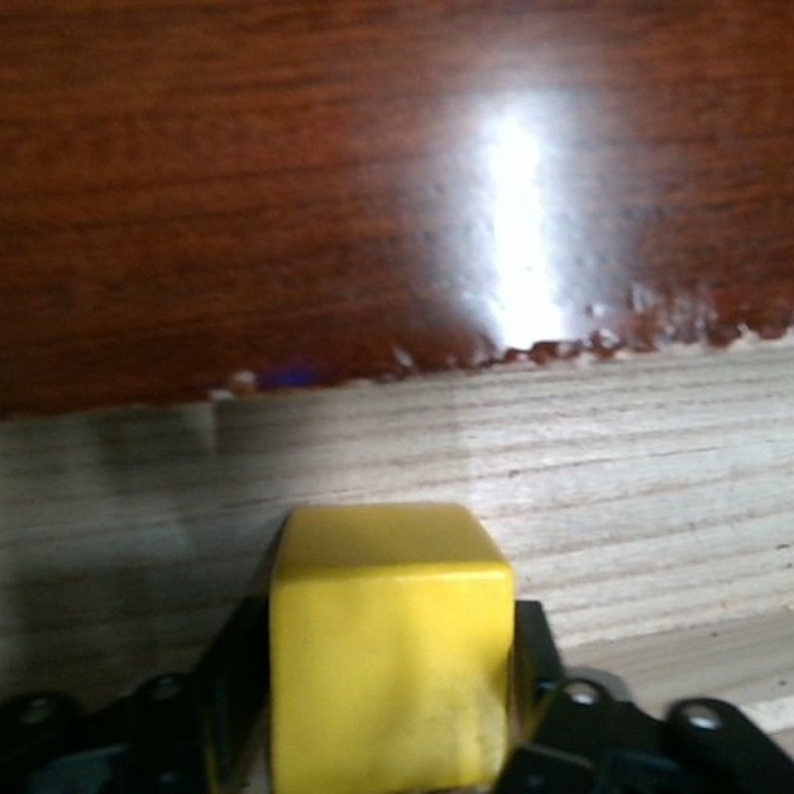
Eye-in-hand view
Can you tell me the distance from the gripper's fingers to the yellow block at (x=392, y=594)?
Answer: approx. 37 millimetres
